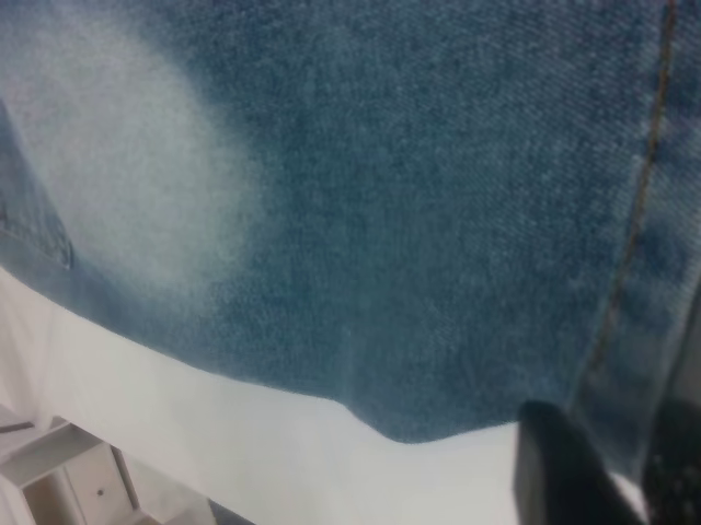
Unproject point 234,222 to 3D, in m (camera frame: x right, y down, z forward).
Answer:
(-0.032, -0.014, 0.192)

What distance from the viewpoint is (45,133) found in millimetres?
230

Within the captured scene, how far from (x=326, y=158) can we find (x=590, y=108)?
66 mm

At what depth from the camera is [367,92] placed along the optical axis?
15.1 centimetres

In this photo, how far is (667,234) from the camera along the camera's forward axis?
0.121 meters

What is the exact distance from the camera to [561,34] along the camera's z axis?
0.121 meters

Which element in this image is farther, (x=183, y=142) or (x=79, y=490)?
(x=79, y=490)

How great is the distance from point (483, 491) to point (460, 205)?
0.083 meters

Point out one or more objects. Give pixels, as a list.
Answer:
- hem [624, 383]

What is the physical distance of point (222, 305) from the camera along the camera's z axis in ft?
0.692

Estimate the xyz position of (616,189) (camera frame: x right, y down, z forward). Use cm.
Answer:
(5.0, -1.5, 12.4)

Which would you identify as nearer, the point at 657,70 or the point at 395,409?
the point at 657,70

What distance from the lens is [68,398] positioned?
416 mm

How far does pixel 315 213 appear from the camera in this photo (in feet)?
0.579

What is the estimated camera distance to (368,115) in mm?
154

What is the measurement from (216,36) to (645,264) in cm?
11.2

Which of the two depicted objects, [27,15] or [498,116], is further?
[27,15]

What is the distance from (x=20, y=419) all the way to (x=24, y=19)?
414 millimetres
